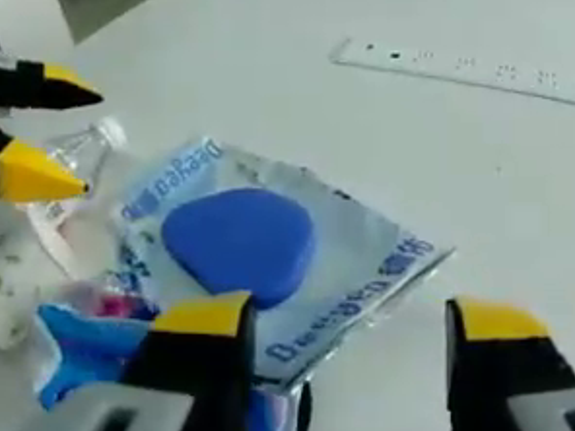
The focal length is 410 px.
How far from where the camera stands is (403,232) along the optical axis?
195mm

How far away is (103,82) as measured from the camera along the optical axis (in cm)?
45.5

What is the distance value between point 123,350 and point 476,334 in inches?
6.37

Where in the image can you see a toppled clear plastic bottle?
[30,247]

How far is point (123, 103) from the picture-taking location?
409 millimetres

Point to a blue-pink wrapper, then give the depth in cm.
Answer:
(94, 331), 18.1 cm

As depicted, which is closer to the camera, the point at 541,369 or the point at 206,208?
the point at 541,369

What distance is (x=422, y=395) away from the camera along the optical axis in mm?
183

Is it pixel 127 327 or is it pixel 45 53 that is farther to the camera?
pixel 45 53

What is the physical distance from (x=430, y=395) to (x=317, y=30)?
0.41 m

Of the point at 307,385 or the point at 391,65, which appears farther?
the point at 391,65

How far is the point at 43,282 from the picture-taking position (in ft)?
0.69

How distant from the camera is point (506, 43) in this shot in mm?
365

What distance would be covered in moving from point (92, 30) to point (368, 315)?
3.44 m

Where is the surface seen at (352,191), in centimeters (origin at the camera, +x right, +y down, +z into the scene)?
(4.4, -1.6, 27.7)

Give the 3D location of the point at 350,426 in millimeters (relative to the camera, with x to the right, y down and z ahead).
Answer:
(27, 106, 181)

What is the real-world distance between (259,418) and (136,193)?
0.18m

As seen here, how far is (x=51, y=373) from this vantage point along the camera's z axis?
7.29 inches

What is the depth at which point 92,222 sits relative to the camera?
0.986 feet
